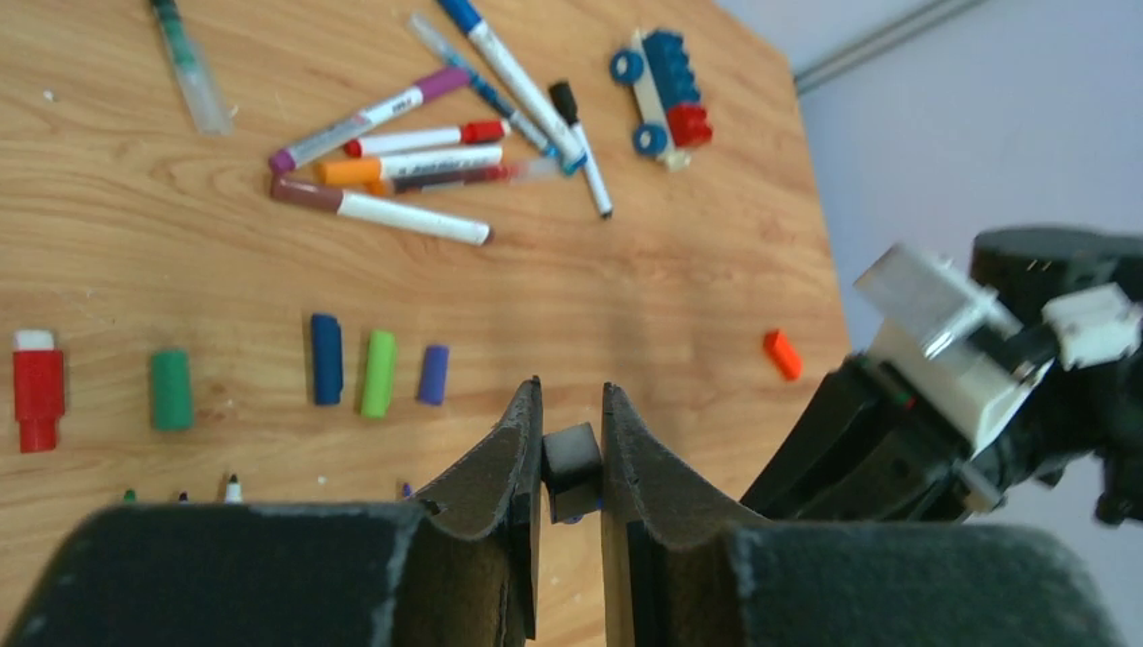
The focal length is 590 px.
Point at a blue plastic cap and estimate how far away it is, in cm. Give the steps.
Pixel: (322, 322)
Opposite edges: (325, 314), (329, 404)
Size in pixels = √((329 - 325)² + (404 - 314)²) = 90 px
Actual size ≈ 4.1 cm
Distance = focal length × actual size / size in pixels = 590 × 4.1 / 90 = 26.9 cm
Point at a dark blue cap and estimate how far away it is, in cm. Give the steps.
Pixel: (434, 371)
Opposite edges: (429, 403), (439, 346)
Size in pixels = √((439 - 429)² + (403 - 346)²) = 58 px
Actual size ≈ 3.0 cm
Distance = focal length × actual size / size in pixels = 590 × 3.0 / 58 = 30.5 cm
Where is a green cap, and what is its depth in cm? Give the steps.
Pixel: (173, 405)
Opposite edges: (170, 349), (173, 430)
Size in pixels = √((173 - 170)² + (430 - 349)²) = 81 px
Actual size ≈ 3.1 cm
Distance = focal length × actual size / size in pixels = 590 × 3.1 / 81 = 22.6 cm
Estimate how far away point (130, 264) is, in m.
0.227
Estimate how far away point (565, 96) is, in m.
0.421
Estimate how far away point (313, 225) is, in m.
0.282
